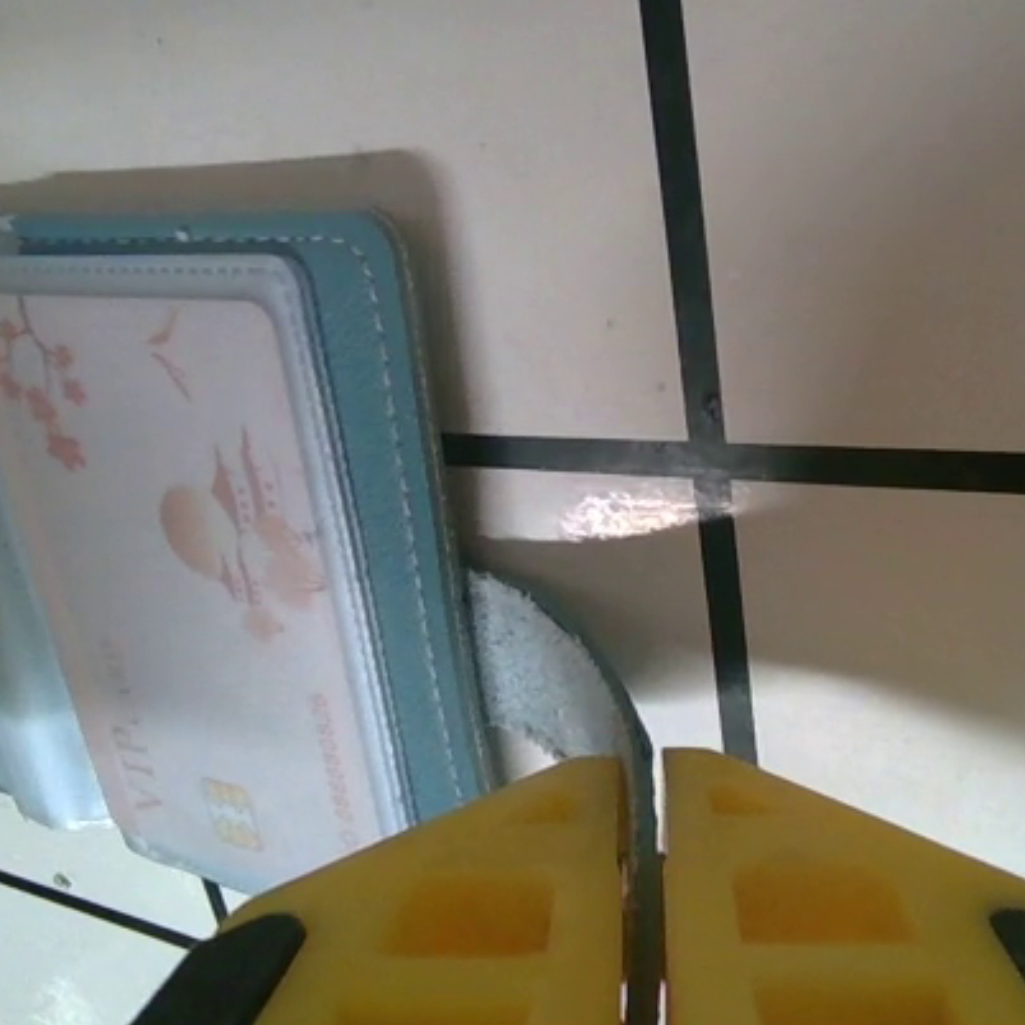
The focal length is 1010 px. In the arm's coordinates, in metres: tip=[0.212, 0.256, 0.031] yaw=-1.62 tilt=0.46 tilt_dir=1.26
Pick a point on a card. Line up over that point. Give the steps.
Card: at (146, 434)
Spot straight below the gripper: (722, 691)
Error right in the image: about -0.066 m
Error up in the image: about 0.026 m
Image right, in the arm's axes = (cos(yaw), sin(yaw)) = (cos(-1.62), sin(-1.62)) = (-0.049, -0.999)
Image up, in the arm's axes = (-sin(yaw), cos(yaw)) = (0.999, -0.049)
Move = error right * image right + error up * image up = -0.066 * (-0.049, -0.999) + 0.026 * (0.999, -0.049) = (0.029, 0.065) m
New position = tip + move = (0.212, 0.256) + (0.029, 0.065) = (0.241, 0.321) m
Length of the move = sqrt(0.029^2 + 0.065^2) = 0.071 m
Lined up before the move (within 0.02 m)? 0.071 >= 0.02, so no
